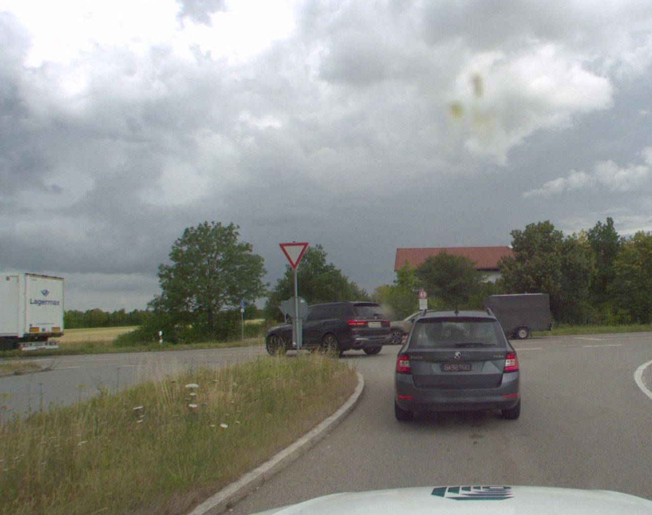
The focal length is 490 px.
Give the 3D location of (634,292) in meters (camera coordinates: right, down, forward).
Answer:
(23.25, 2.42, 32.47)

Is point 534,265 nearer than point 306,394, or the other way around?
point 306,394

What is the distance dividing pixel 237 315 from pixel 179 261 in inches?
198

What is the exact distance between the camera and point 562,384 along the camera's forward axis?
7961 mm

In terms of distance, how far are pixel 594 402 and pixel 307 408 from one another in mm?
4150

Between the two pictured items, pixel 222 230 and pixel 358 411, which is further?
pixel 222 230

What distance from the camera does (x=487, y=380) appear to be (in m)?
5.43

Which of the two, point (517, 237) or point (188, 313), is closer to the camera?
point (517, 237)

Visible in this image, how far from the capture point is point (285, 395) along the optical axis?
7364mm

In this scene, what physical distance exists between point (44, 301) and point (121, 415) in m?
22.0

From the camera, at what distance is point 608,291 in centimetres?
3745

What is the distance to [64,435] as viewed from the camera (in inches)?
252

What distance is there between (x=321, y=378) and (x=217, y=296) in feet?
88.3

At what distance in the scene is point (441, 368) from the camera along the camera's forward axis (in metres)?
5.55

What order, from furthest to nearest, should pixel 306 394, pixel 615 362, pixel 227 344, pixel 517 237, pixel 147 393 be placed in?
pixel 517 237 → pixel 227 344 → pixel 615 362 → pixel 147 393 → pixel 306 394

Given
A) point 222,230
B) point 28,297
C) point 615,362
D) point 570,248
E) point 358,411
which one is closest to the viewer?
point 358,411

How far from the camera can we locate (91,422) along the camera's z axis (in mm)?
7012

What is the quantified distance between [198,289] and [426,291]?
1524 centimetres

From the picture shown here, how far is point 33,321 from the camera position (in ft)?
87.0

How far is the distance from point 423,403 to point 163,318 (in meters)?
34.9

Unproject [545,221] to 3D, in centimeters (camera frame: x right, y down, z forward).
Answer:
(1686, -295, 3522)

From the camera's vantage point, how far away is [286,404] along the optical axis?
640cm

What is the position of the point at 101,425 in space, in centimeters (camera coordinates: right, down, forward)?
(-253, 199, 661)
